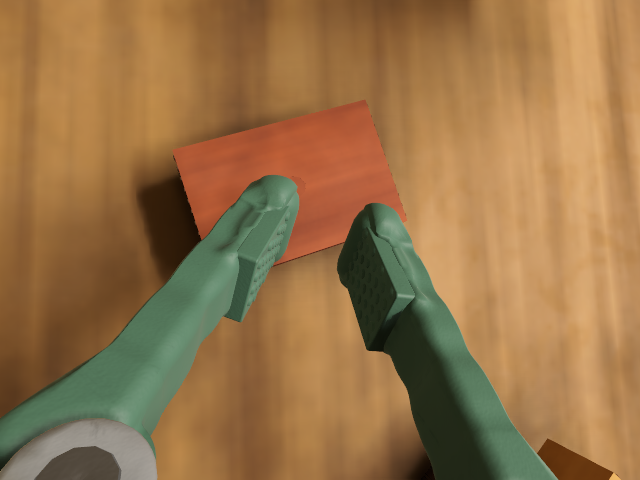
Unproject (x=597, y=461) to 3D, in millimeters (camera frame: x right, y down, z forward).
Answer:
(157, 126, 233)

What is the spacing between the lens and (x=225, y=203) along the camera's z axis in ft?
0.576

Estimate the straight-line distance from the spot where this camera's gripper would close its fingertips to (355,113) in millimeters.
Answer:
79

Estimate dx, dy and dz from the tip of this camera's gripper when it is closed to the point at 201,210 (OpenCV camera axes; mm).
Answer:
(-50, -9, 38)

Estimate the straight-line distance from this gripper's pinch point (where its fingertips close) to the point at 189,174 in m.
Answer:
0.071

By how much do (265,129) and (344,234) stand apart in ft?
0.191

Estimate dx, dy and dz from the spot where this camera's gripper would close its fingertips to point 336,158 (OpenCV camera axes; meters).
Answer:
(0.008, -0.033, 0.051)

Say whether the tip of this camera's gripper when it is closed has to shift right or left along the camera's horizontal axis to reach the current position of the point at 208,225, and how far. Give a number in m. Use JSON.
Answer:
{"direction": "left", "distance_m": 0.047}

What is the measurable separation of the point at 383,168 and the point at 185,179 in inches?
3.47

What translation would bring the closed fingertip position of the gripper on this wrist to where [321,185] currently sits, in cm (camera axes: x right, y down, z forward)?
(0.1, -2.1, 4.8)

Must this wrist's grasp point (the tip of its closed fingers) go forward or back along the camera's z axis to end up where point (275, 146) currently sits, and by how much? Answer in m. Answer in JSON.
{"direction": "forward", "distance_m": 0.046}

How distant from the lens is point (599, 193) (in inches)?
9.88

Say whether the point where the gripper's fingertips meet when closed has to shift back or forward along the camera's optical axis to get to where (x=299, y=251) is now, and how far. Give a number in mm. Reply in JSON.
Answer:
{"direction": "forward", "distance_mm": 43}

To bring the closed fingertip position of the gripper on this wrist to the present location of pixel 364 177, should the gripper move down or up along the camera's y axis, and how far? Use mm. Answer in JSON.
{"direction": "up", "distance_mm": 25}

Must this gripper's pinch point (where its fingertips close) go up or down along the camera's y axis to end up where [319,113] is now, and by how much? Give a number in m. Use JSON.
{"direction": "up", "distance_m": 0.054}

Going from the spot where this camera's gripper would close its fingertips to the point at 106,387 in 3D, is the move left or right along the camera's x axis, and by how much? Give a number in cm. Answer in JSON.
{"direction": "left", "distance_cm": 3.2}

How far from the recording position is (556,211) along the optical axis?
244mm

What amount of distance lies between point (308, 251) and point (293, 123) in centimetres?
5.8

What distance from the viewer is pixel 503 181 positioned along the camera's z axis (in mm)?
240

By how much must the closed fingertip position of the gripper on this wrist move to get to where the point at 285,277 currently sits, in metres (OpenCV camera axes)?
(-0.018, 0.023, 0.076)
